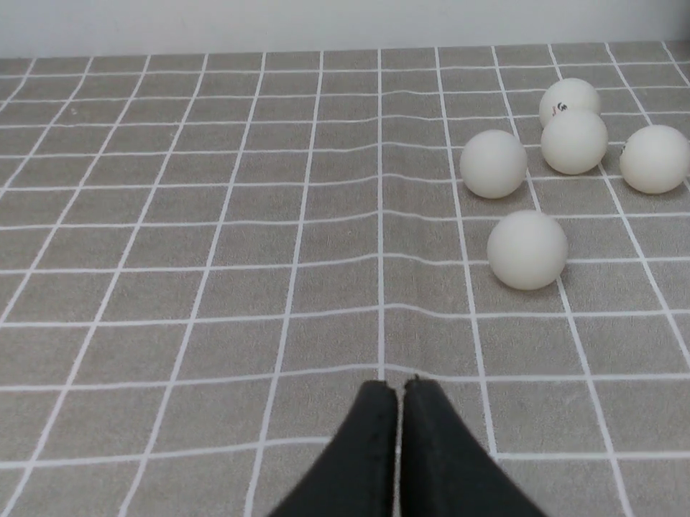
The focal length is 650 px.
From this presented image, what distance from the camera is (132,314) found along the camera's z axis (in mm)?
335

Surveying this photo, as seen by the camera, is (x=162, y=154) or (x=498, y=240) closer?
(x=498, y=240)

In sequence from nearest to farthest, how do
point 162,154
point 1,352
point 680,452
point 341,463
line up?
point 341,463 → point 680,452 → point 1,352 → point 162,154

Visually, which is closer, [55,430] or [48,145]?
[55,430]

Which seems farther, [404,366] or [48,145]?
[48,145]

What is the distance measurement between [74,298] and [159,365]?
7.1 centimetres

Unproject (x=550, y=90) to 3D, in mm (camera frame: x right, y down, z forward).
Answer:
(139, -114, 435)

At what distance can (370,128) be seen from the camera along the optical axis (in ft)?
1.521

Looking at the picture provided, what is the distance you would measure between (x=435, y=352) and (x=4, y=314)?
217 mm

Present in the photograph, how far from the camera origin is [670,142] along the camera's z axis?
37.0cm

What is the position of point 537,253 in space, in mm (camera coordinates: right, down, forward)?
(96, -2, 319)

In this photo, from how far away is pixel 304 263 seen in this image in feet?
1.177

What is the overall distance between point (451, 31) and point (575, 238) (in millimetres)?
263

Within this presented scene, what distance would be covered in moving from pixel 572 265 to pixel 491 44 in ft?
0.925

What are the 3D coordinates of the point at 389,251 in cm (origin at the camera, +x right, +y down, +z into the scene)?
(2.5, -0.4, 36.4)

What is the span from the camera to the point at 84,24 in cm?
55.8

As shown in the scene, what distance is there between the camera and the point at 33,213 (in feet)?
1.328

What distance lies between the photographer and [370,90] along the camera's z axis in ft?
1.662

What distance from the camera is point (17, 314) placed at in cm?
33.9

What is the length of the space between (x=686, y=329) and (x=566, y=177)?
0.135 meters

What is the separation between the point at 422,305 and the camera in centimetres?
33.1

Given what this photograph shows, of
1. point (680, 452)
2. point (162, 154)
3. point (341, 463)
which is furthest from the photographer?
point (162, 154)

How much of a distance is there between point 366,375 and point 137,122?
288 mm
